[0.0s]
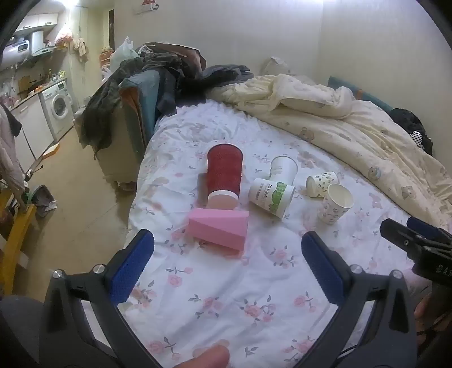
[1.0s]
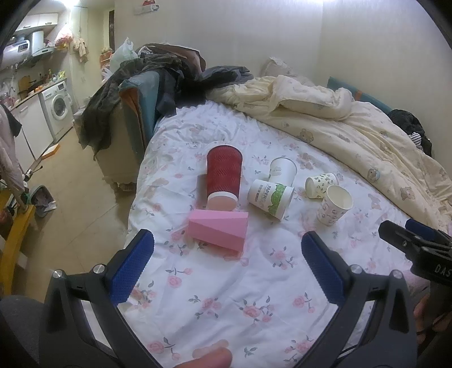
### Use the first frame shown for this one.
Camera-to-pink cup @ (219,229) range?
26.2 cm

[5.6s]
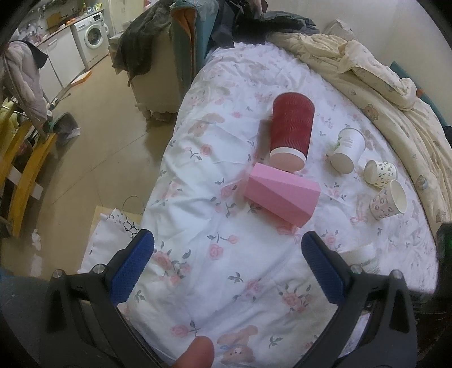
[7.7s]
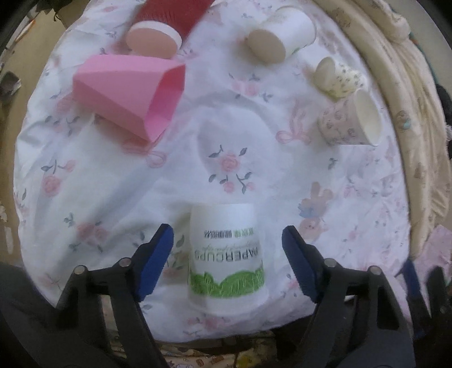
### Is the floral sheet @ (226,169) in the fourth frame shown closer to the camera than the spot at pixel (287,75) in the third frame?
yes

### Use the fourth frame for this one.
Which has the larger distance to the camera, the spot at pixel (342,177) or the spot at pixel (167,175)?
the spot at pixel (342,177)

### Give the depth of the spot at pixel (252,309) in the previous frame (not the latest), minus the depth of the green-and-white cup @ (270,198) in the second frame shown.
-14.5 cm

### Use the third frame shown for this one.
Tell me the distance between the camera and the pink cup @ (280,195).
20.9 cm

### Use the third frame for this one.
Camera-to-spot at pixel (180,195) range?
21.8 cm

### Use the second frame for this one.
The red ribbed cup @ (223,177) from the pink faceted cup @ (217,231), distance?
11.9 cm

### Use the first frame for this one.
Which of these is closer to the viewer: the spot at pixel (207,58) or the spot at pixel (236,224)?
the spot at pixel (236,224)

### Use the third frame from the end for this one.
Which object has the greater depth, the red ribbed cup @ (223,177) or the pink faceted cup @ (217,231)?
the red ribbed cup

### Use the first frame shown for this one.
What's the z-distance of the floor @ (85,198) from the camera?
91.6 cm

